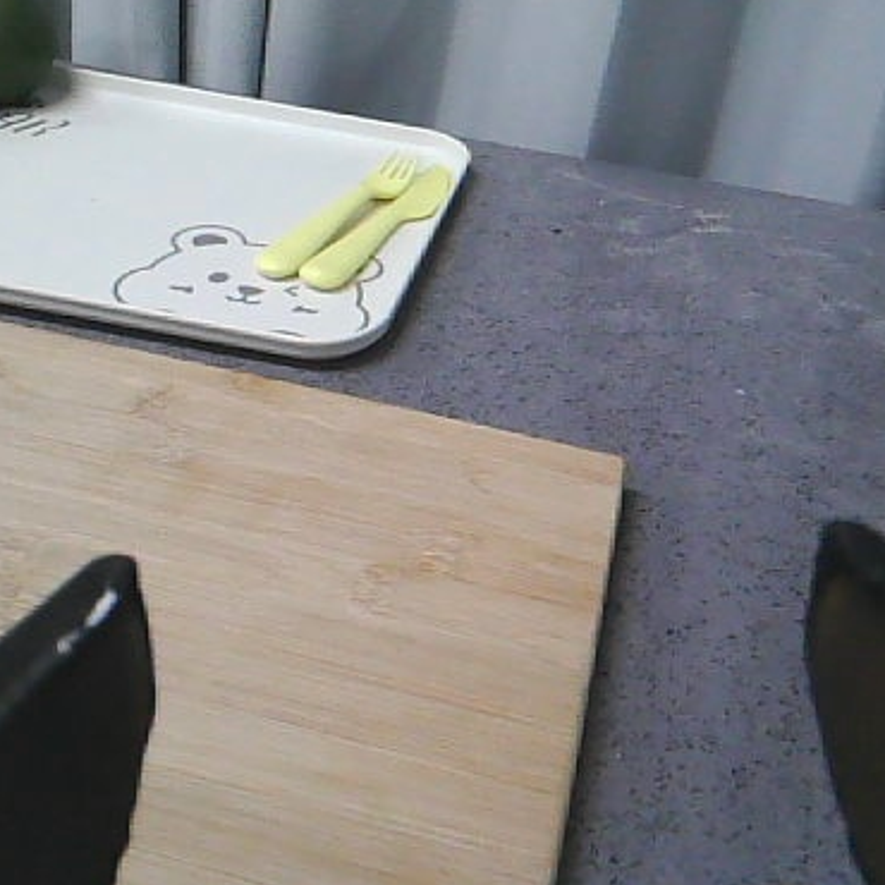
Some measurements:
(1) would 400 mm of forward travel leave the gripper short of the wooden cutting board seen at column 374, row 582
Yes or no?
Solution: No
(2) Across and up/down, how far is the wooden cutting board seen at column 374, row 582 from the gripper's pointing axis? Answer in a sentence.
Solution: The sideways and vertical offset from the gripper's axis to the wooden cutting board seen at column 374, row 582 is 33 mm to the left and 134 mm down.
